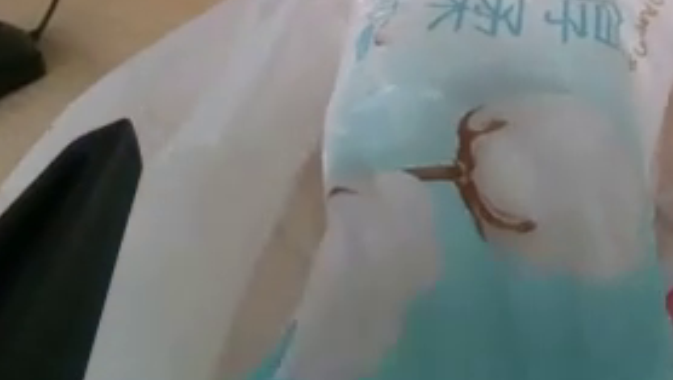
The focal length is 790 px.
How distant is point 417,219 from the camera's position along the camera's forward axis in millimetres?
136

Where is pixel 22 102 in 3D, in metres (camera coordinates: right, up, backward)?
(-0.123, 0.034, -0.320)

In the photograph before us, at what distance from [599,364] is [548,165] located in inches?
1.48

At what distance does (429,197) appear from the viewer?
137 millimetres

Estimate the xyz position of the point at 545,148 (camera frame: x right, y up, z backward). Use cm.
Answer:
(3.9, 0.7, -14.3)

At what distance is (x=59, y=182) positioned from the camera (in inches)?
4.01

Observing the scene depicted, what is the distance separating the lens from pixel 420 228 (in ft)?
0.443

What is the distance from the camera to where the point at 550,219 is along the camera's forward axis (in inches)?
5.28

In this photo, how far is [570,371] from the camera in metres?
0.120

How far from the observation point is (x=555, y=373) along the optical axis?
12.0 centimetres

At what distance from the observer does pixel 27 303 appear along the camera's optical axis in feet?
0.279

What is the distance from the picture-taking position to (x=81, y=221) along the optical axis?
97 millimetres

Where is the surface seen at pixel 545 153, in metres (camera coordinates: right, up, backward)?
(0.039, 0.006, -0.142)
